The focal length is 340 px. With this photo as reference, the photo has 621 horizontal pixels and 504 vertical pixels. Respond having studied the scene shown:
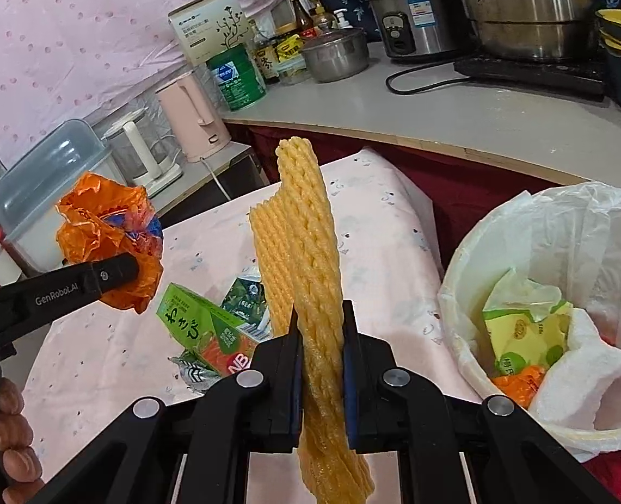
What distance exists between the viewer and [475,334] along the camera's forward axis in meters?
0.29

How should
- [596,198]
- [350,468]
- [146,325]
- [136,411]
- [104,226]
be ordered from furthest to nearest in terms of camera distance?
[146,325] → [596,198] → [104,226] → [350,468] → [136,411]

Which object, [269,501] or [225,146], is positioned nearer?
[269,501]

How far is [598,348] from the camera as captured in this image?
0.21 meters

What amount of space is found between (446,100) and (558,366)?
437mm

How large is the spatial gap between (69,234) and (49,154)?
0.79m

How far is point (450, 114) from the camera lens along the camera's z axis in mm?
441

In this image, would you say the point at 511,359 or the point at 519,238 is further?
the point at 519,238

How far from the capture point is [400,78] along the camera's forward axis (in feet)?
2.09

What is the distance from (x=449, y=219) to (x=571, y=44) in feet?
1.36

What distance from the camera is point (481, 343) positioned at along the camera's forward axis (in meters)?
0.29

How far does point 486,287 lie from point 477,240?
6.2cm

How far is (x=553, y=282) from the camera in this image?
0.33 m

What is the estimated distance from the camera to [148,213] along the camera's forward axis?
25.3cm

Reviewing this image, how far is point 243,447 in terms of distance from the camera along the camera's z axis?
0.06 m

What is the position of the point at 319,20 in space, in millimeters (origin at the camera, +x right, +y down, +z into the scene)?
(25, -794, 964)

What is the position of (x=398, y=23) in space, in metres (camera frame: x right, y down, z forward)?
(0.195, -0.510, 0.611)

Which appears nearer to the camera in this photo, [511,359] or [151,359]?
[511,359]

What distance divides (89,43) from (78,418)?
100.9cm

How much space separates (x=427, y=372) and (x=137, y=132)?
2.746 ft

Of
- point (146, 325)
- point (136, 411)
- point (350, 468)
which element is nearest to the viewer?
point (136, 411)

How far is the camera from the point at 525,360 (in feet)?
0.90

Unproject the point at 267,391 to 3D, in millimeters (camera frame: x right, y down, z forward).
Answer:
(-11, 35, 79)
